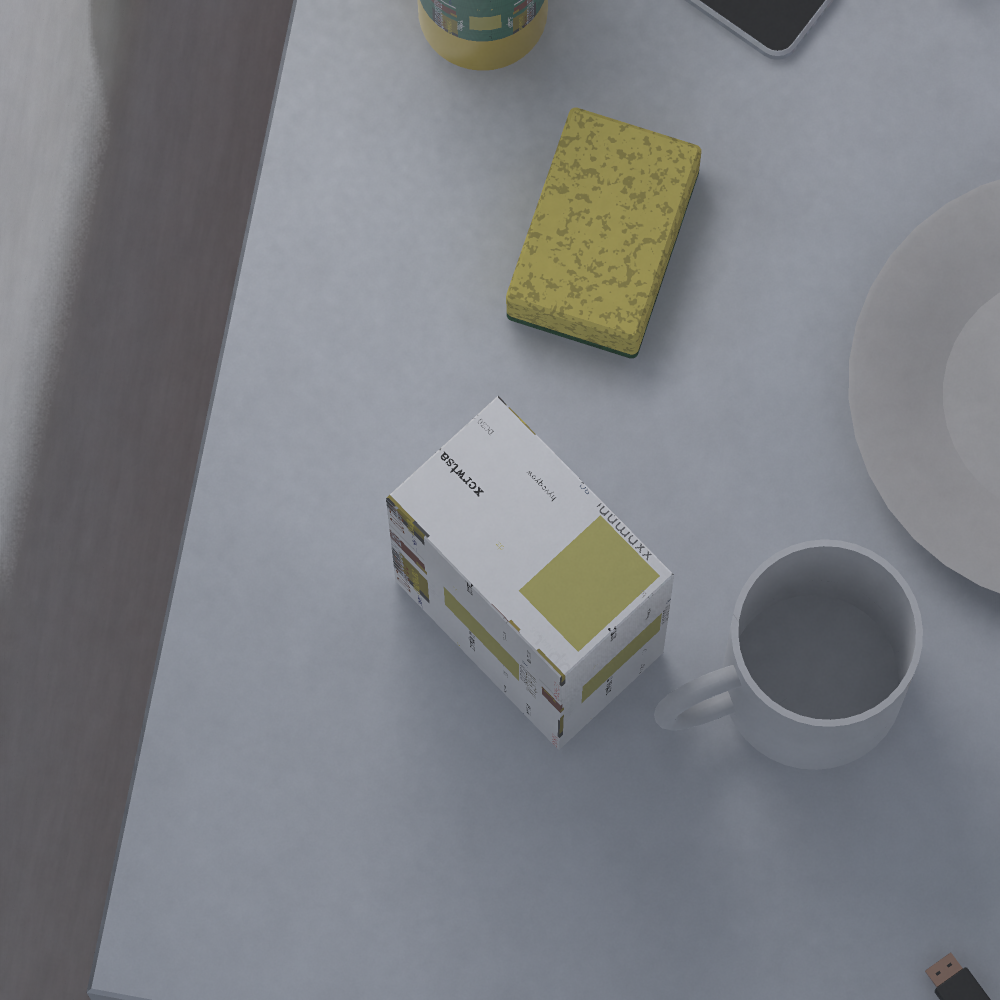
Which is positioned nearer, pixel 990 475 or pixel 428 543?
pixel 428 543

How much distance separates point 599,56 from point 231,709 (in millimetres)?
348

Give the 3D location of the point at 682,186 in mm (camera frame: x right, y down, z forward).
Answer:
(82, -141, 2102)

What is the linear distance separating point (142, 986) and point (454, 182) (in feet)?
1.292

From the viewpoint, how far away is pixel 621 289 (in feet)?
6.859

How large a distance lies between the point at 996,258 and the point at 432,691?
0.323m

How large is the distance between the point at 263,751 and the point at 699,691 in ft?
0.685

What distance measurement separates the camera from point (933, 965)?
2.043m

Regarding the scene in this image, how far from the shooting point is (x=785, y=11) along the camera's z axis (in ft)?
7.048

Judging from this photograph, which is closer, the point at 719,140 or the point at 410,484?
the point at 410,484

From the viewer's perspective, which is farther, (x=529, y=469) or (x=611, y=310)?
(x=611, y=310)

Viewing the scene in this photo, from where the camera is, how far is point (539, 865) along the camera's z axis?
2.061 meters

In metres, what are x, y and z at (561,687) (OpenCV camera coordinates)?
(0.026, 0.078, 1.939)

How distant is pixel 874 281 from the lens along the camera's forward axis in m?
2.101

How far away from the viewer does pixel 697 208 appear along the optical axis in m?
2.134

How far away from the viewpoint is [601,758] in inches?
81.60

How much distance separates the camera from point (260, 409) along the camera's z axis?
2.112m

